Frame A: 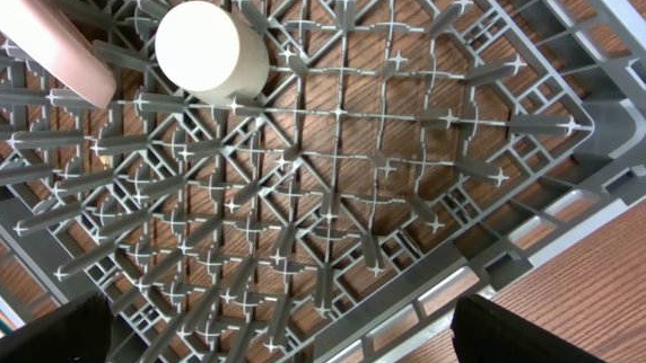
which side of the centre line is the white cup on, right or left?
left
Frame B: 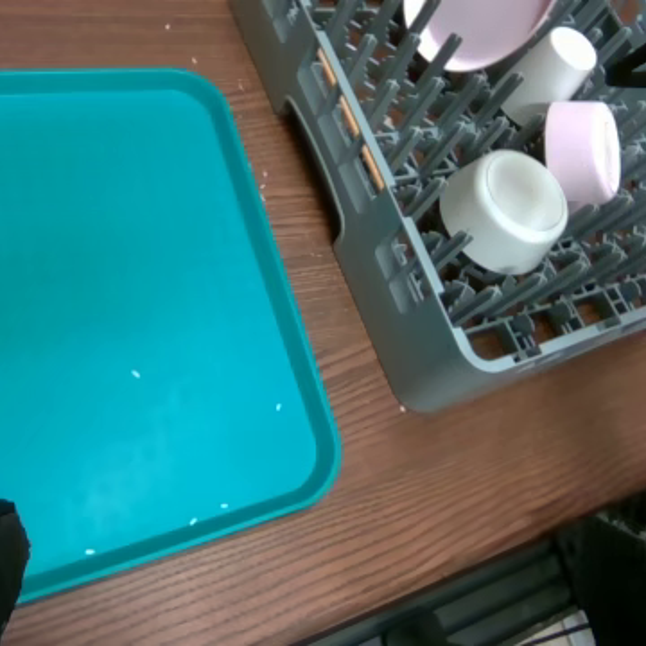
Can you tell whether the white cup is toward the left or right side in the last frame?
right
